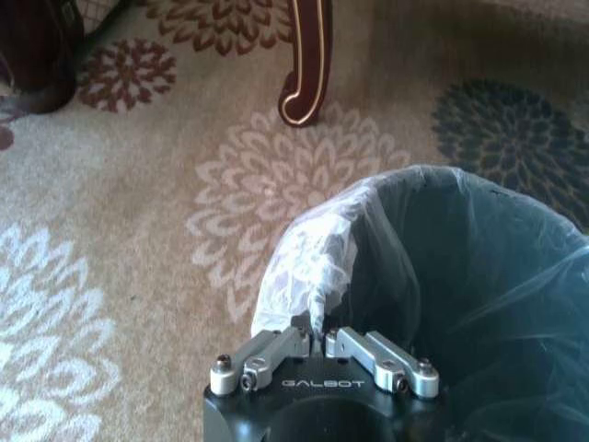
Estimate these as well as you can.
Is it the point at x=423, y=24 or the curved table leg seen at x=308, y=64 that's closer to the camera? the curved table leg seen at x=308, y=64
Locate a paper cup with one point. I'd need a view that shows the paper cup, and this one doesn't.
